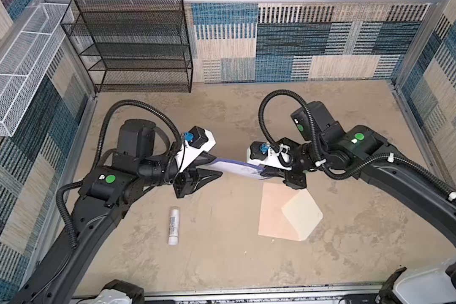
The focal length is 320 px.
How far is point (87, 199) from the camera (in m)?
0.498
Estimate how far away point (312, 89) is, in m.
1.211
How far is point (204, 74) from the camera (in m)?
1.228
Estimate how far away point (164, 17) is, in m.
1.036
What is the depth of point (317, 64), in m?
1.210
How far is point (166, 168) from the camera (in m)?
0.612
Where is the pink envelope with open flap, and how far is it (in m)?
(290, 213), 0.912 m
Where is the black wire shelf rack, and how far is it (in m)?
(128, 43), 1.116 m
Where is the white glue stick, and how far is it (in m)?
(174, 213), 0.897 m
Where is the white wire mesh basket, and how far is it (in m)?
(36, 43), 0.872 m
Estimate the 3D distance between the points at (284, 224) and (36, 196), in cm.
70.9
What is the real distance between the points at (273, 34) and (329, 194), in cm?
55.3
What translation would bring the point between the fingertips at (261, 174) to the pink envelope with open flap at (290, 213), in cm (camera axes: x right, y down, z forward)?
9.7, 14.1, 16.6
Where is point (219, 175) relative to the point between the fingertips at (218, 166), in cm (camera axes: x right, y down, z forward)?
0.5, 1.6, -1.7
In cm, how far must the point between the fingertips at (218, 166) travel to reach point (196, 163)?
4.9
